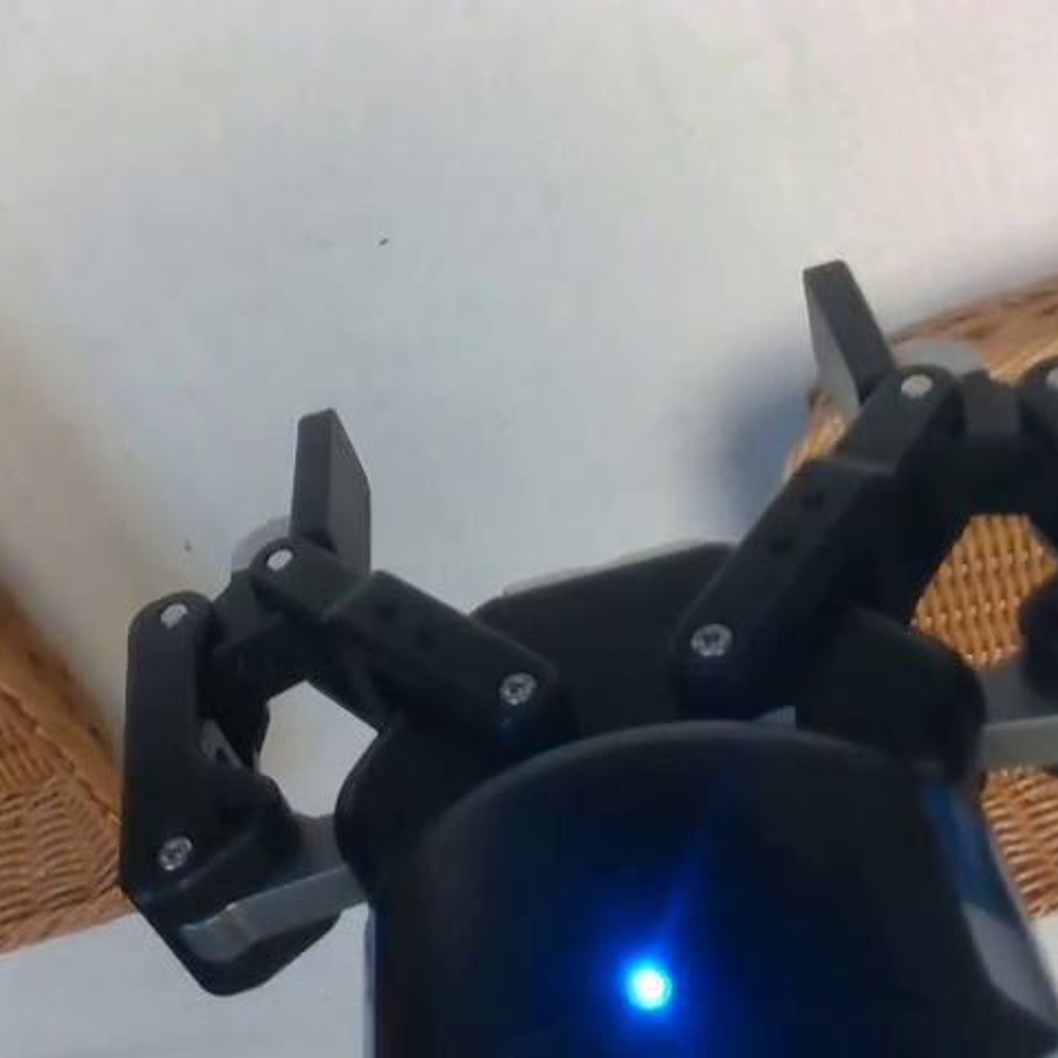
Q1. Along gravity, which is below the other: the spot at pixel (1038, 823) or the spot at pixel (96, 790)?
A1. spot at pixel (1038, 823)

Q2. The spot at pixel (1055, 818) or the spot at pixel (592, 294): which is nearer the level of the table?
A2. spot at pixel (592, 294)

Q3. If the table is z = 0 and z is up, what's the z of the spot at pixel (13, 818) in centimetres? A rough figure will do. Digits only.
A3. 2

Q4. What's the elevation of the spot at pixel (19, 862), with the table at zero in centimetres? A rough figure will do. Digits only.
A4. 4

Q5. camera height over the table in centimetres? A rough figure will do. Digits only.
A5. 39

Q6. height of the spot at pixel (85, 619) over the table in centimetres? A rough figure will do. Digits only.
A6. 0

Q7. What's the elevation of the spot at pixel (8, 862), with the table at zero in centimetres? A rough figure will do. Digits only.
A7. 4

